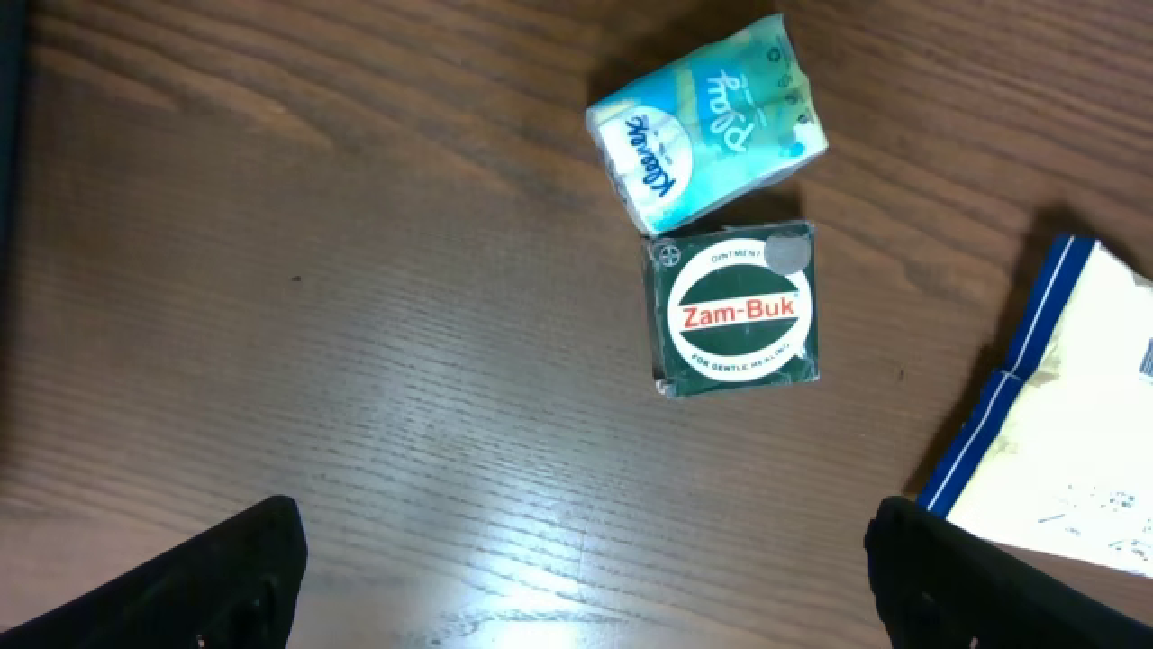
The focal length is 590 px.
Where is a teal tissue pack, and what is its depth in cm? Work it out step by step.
Position in the image: (707, 128)
Edge pixels: (609, 176), (807, 83)
Span in pixels = √((807 - 609)² + (176 - 83)²) = 219 px
True span ≈ 7.6 cm
Depth = focal length × true span / span in pixels = 590 × 7.6 / 219 = 20.5 cm
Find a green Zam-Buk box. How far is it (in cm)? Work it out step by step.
Position in the image: (730, 294)
Edge pixels: (648, 319), (815, 300)
Span in pixels = √((815 - 648)² + (319 - 300)²) = 168 px
True span ≈ 6.4 cm
Depth = focal length × true span / span in pixels = 590 × 6.4 / 168 = 22.5 cm
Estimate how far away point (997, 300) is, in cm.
25.2
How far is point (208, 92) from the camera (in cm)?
22.4
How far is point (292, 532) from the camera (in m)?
0.095
